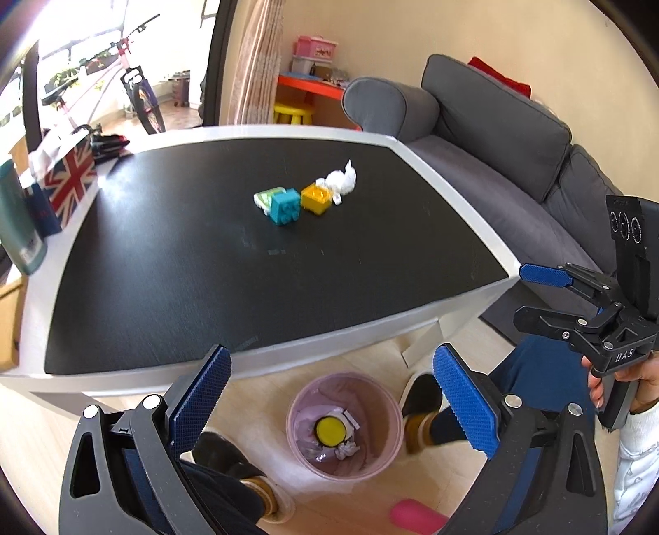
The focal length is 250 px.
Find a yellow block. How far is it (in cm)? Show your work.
Position in the image: (316, 199)
Endpoints: (301, 191), (329, 206)
Size in the image = sqrt((329 - 301)**2 + (206 - 191)**2) = 32 px
True size ~ 4.1 cm
Depth = focal length * true size / size in the image = 250 * 4.1 / 32 = 32.0 cm
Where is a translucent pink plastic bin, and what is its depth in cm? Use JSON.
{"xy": [367, 400], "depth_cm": 49.8}
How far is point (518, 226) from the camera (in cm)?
59.4
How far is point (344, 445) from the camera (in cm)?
50.3
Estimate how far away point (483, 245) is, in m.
0.394
